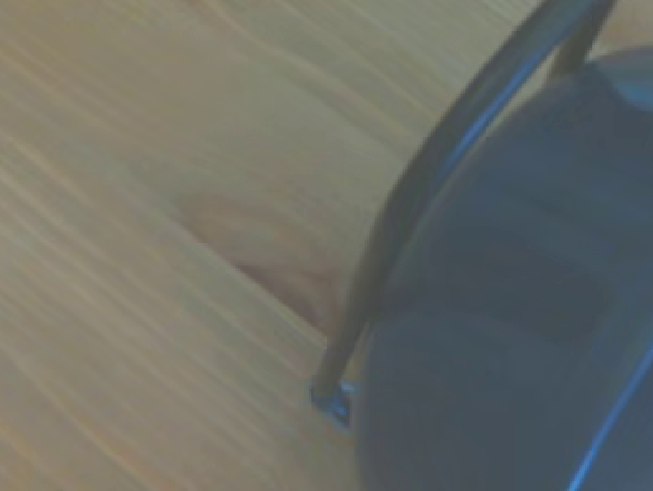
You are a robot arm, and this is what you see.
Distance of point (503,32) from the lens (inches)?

Point (503,32) sits about 10.2 inches away.

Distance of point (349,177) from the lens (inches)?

Point (349,177) sits about 9.8 inches away.

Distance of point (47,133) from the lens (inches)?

Point (47,133) sits about 9.9 inches away.

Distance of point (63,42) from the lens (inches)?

Point (63,42) sits about 10.1 inches away.

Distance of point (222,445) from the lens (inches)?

Point (222,445) sits about 9.2 inches away.

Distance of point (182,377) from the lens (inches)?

Point (182,377) sits about 9.4 inches away.

